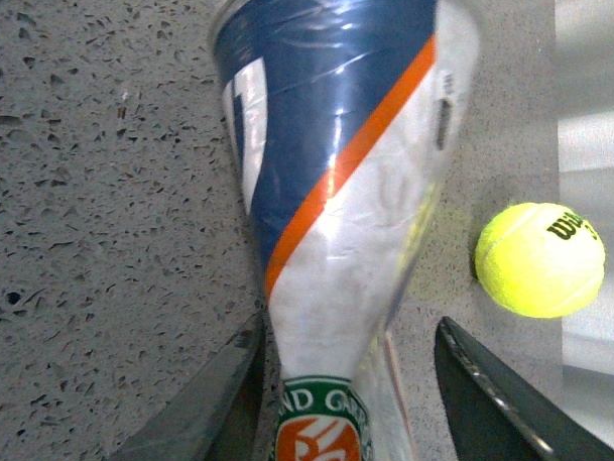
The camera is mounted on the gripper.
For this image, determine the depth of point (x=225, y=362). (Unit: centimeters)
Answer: Somewhere near 8.0 cm.
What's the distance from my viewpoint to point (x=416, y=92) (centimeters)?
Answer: Close to 8.1 cm.
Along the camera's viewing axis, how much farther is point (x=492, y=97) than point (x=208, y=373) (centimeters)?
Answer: Estimated 18.3 cm.
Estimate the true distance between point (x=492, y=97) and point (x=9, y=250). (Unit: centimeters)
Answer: The distance is about 26.9 cm.
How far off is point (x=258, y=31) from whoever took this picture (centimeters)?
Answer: Depth: 8.3 cm.
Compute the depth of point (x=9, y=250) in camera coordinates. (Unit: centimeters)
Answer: Close to 8.9 cm.
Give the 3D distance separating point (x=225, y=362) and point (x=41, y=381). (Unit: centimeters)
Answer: Around 4.8 cm, point to point.
